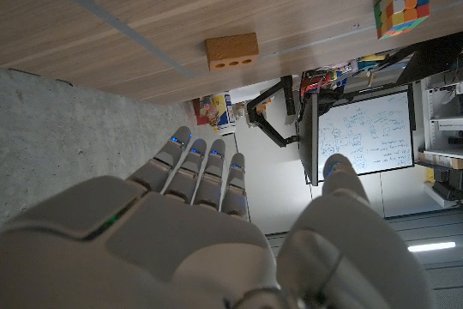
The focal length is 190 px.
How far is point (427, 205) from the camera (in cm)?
232.0
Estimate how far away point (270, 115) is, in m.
2.401
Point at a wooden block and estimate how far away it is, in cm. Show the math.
Location: (232, 51)
Edges: (207, 55), (258, 48)
Size in the image = √((258 - 207)² + (55 - 48)²) = 51 px
True size ≈ 9.9 cm
Distance from the camera = focal length · true size / size in the image = 190 · 9.9 / 51 = 36.9 cm
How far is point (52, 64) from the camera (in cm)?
32.8
